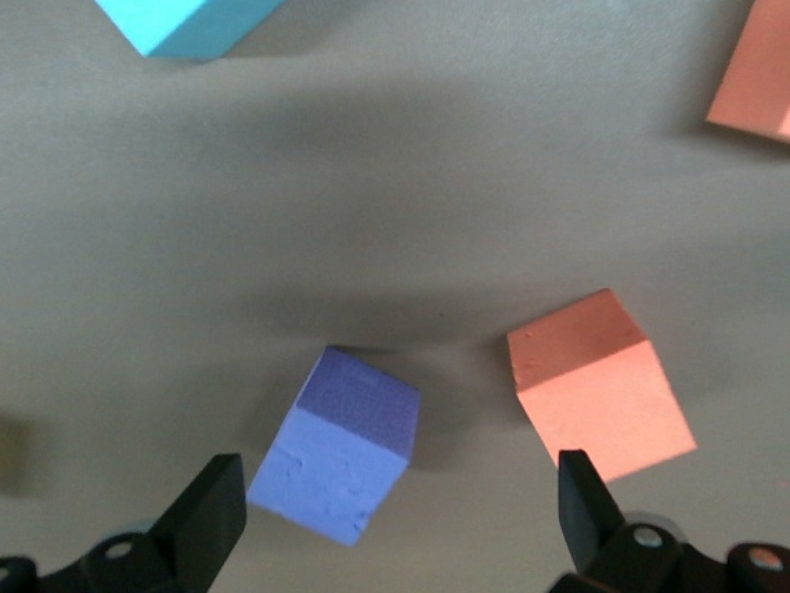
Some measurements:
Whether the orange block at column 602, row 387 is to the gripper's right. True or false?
true
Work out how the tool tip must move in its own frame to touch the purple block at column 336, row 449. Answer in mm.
Shift 35 mm left, 36 mm down and 80 mm forward.
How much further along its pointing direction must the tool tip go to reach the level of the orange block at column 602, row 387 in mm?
61 mm or so.
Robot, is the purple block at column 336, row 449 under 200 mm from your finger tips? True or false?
true
